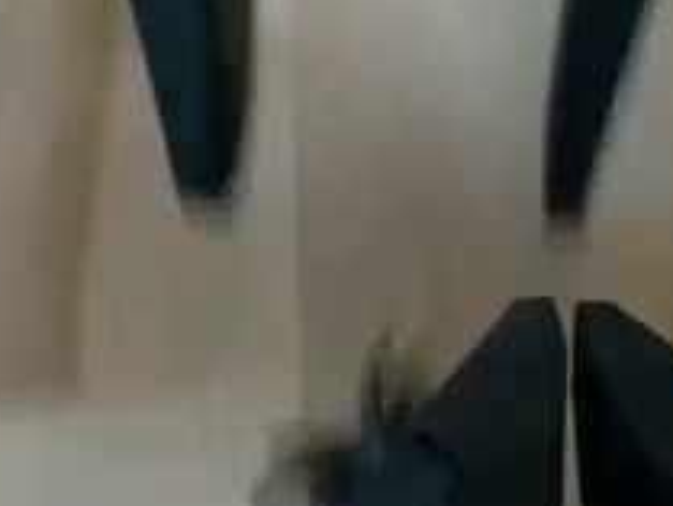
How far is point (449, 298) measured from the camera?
152 mm

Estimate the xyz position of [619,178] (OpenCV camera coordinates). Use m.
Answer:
(0.046, -0.012, 0.164)

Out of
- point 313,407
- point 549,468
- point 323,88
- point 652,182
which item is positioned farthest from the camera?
point 323,88

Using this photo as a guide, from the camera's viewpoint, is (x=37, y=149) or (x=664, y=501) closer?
(x=664, y=501)

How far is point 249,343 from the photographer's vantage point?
0.494 ft

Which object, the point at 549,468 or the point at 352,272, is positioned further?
the point at 352,272

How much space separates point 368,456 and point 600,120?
53 millimetres

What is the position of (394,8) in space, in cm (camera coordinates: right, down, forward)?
(1.2, -4.7, 19.9)

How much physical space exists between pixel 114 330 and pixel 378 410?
40 mm

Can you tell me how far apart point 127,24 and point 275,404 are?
0.305 ft

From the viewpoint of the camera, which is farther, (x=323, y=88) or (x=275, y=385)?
(x=323, y=88)

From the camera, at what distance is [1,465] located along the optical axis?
142 millimetres

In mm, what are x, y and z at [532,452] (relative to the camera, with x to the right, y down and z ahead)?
(14, 14, 71)

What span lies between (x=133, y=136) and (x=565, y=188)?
8.8 cm

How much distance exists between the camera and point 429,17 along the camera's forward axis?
196mm

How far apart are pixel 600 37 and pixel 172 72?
0.049 metres

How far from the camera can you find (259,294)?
15.6 centimetres

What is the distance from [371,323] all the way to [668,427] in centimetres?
7.8

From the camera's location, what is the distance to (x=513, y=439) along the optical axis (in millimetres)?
74

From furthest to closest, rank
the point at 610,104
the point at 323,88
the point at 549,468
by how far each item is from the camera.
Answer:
the point at 323,88 > the point at 610,104 > the point at 549,468

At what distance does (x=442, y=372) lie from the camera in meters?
0.144

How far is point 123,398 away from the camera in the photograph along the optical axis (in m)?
0.147

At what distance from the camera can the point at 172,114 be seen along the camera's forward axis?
0.122 m
